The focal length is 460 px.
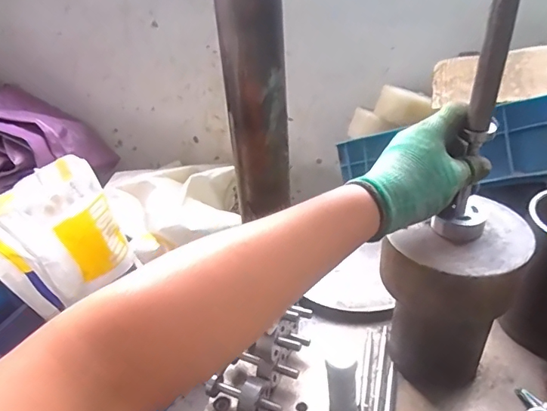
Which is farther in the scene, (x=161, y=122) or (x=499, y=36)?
(x=161, y=122)

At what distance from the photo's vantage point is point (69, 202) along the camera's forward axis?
0.777m

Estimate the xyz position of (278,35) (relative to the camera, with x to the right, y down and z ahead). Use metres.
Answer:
(0.004, -0.162, 0.447)

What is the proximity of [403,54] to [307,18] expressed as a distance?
211mm

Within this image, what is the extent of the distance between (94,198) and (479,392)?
67.3 centimetres

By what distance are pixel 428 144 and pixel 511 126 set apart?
1.191 feet

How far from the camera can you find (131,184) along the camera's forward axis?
116.3cm

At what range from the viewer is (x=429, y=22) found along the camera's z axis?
918 millimetres

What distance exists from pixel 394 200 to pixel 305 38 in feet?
2.267

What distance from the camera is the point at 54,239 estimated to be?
80.7 centimetres

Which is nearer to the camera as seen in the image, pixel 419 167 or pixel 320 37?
pixel 419 167

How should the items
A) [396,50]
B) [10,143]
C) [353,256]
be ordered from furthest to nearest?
1. [10,143]
2. [396,50]
3. [353,256]

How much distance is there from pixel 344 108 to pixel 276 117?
1.954 ft

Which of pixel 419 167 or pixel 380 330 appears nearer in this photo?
pixel 419 167

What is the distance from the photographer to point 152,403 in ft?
0.970

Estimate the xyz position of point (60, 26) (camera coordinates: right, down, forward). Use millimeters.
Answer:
(-552, -462, 1189)

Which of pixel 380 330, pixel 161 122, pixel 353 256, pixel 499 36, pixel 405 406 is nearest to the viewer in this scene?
pixel 499 36

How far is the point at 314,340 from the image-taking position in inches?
25.73

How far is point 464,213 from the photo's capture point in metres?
0.484

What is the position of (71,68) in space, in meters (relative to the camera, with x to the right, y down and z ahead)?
(-0.576, -0.389, 1.303)

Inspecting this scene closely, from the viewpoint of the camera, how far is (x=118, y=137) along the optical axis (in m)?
1.338

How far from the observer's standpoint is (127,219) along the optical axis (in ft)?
3.530

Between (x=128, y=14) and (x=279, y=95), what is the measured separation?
32.51 inches
